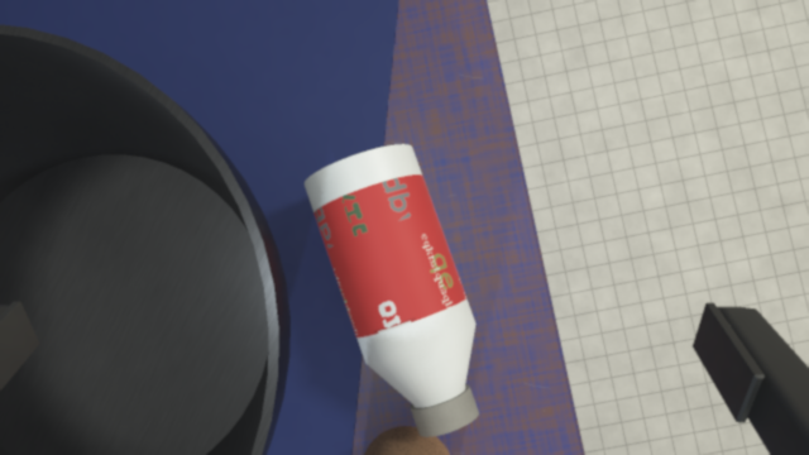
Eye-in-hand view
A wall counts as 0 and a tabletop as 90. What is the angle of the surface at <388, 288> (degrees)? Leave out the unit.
83
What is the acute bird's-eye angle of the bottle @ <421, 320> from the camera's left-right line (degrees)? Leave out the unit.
70
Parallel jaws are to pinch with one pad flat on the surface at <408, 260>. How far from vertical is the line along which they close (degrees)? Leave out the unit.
19
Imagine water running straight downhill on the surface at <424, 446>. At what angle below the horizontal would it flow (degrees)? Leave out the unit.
90
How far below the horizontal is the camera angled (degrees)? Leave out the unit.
85
